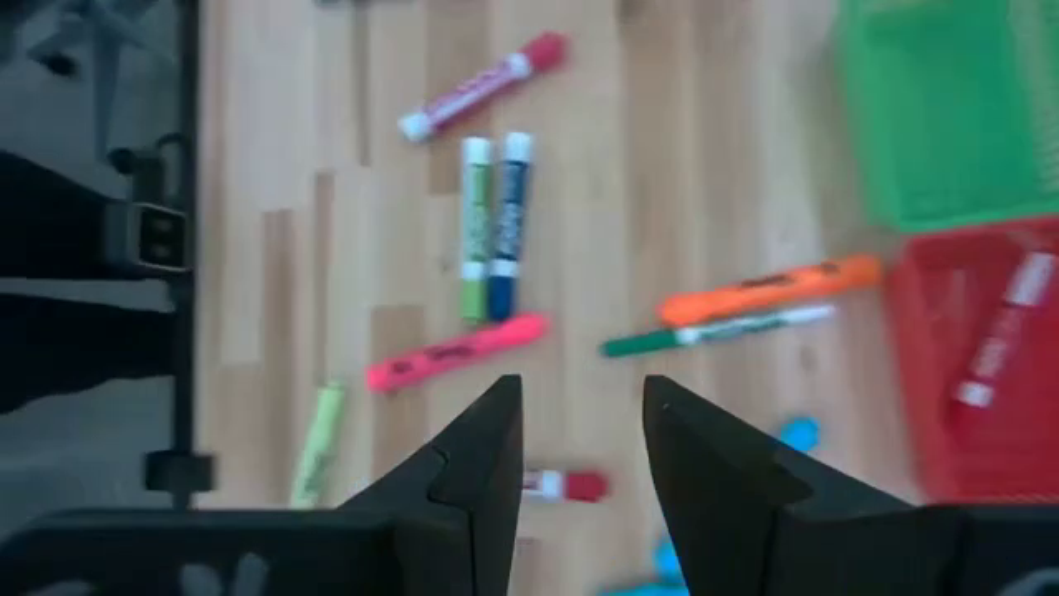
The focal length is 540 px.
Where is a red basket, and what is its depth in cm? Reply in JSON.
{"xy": [990, 464], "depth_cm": 28.9}
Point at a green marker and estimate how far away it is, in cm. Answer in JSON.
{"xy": [733, 328], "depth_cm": 31.4}
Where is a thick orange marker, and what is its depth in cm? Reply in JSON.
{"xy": [829, 278], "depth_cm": 30.0}
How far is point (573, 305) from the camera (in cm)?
34.3
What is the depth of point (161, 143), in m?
0.399
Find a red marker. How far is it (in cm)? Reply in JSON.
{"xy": [541, 52], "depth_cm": 34.4}
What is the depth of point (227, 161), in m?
0.400
